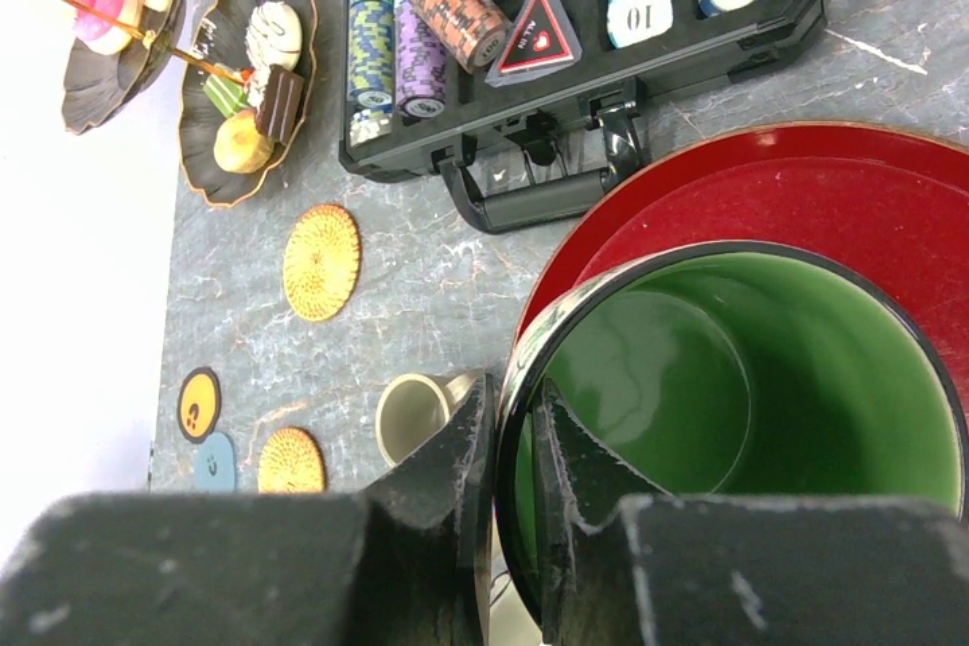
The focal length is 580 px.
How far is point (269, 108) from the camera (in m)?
0.532
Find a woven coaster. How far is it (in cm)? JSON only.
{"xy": [320, 255], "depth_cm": 52.4}
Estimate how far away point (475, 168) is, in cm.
43.1
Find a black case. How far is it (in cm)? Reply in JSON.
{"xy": [712, 53], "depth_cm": 29.1}
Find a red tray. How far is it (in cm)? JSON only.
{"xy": [875, 195], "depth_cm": 28.1}
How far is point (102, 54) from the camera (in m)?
0.520
